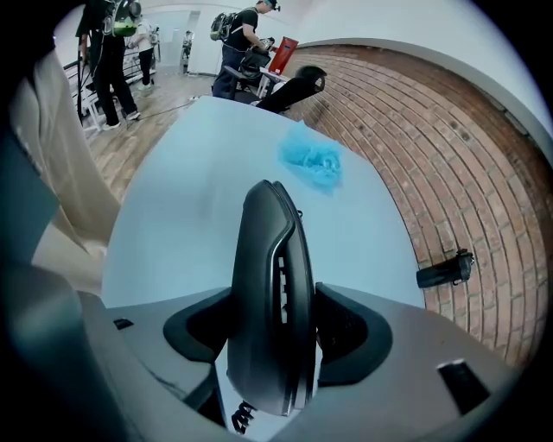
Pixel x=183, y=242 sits 5 inches from the camera.
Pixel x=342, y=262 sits 7 inches from the camera.
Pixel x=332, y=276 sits 7 inches from the camera.
